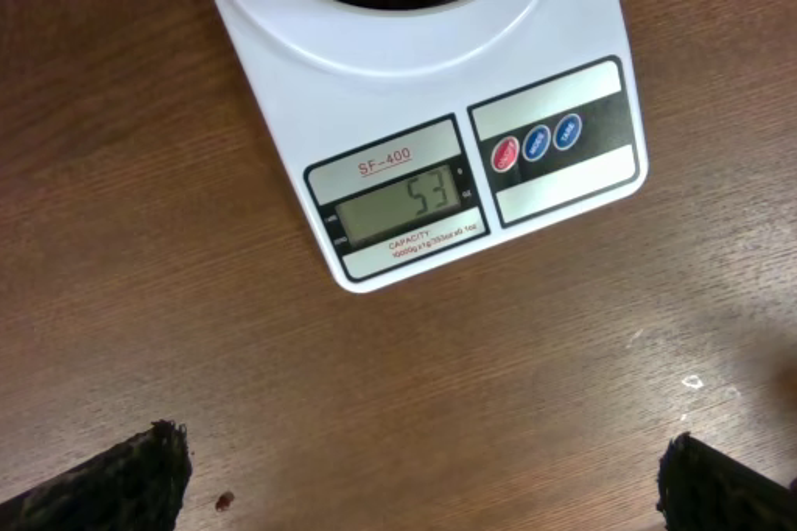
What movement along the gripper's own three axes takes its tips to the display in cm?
left: 0.5, up: 0.8, forward: 14.4

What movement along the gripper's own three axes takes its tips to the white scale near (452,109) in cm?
right: 0.8, up: 4.4, forward: 14.9

